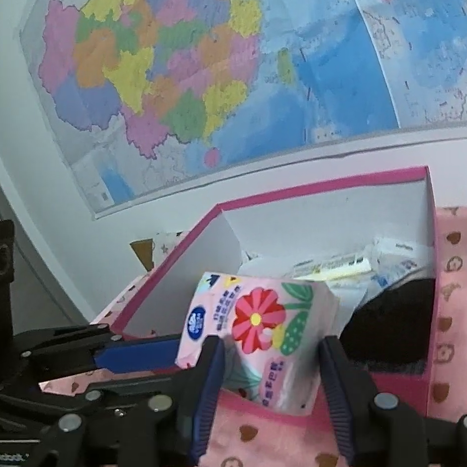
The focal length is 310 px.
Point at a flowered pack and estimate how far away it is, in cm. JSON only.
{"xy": [271, 325], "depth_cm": 11.6}
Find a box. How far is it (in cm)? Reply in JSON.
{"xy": [263, 233], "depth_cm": 43.6}
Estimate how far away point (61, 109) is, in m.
0.536
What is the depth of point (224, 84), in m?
0.349
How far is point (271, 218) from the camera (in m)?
0.410
